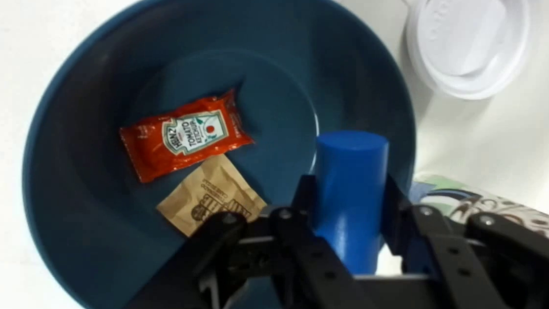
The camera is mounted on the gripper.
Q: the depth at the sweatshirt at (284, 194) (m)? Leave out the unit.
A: Not found
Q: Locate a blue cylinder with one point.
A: (352, 181)
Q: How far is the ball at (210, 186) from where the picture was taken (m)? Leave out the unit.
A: Not in view
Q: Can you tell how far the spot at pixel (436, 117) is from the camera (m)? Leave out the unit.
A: 0.259
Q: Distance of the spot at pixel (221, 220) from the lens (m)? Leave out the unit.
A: 0.120
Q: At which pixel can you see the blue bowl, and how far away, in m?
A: (238, 15), 0.172 m
